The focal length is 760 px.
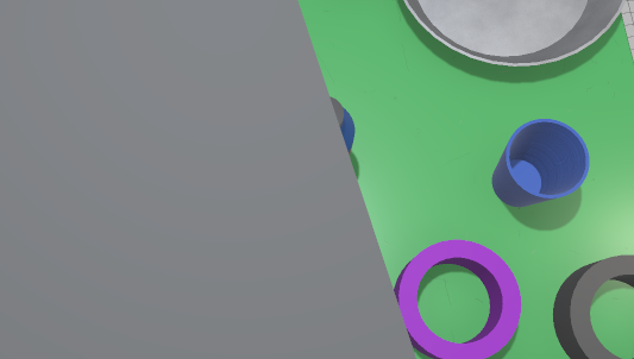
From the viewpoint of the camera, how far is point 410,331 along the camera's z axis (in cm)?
68.7

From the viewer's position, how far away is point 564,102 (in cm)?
78.9

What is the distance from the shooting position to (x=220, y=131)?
24.6 cm

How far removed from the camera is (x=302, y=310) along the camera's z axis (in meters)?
0.234

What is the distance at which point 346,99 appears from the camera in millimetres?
785

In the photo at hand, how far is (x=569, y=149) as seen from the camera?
0.701m

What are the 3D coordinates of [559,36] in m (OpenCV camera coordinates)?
(0.249, -0.148, 0.801)

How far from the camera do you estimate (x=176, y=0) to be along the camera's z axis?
10.09 inches

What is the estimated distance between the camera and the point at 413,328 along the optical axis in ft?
2.254

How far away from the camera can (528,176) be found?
0.766 metres
